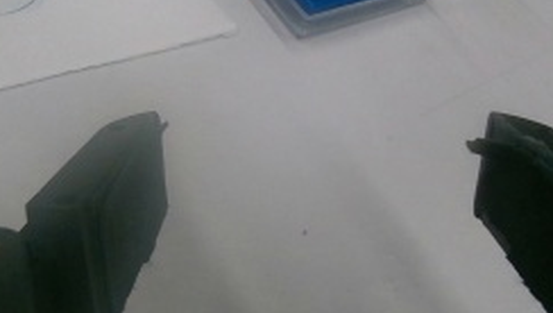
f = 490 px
Of pixel (109, 218) and the white card located at (87, 28), the camera is farther from the white card located at (87, 28).
Along the camera's viewing axis, pixel (526, 205) is 83 millimetres out.
Looking through the camera, pixel (497, 280) is about 174 millimetres away.
Taking depth into account, pixel (62, 230) and the white card located at (87, 28) are 139 millimetres apart.
Seen from the camera, of pixel (62, 230) and pixel (114, 12) the further one is pixel (114, 12).
